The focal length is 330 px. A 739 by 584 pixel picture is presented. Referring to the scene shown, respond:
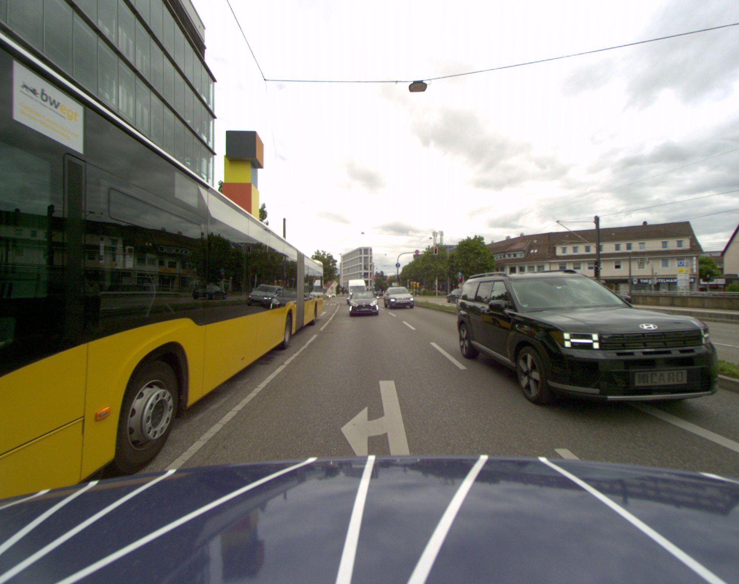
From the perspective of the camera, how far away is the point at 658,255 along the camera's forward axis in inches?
2007

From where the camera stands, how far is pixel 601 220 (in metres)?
28.5

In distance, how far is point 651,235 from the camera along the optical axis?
5292cm

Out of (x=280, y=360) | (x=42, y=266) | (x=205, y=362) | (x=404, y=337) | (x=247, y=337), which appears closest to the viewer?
(x=42, y=266)

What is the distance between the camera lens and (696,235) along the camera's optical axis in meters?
51.3

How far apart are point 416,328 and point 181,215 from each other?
1095 cm

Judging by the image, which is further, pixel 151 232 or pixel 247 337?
pixel 247 337

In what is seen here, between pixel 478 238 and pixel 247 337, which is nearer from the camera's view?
pixel 247 337

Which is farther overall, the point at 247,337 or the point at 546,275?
the point at 546,275

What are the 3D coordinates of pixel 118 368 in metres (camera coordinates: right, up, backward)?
(-1.88, -0.58, -2.53)

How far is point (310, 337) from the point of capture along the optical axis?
11.7 m

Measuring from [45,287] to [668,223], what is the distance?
7495cm

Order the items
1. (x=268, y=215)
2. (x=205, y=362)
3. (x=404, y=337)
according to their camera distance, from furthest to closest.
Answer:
(x=268, y=215) > (x=404, y=337) > (x=205, y=362)

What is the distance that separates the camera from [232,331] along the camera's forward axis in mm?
4875

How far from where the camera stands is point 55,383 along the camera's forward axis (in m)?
2.01

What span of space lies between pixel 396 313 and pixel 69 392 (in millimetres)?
20266

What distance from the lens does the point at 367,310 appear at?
19.0m

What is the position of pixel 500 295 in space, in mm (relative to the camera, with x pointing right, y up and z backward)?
(2190, -68, -5498)

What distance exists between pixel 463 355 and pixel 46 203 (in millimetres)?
6635

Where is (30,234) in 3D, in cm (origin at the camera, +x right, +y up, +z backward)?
(-181, 31, -181)

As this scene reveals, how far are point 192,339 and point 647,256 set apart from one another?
66.6m

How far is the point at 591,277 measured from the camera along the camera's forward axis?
55.9 metres

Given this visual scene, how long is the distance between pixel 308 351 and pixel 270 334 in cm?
249
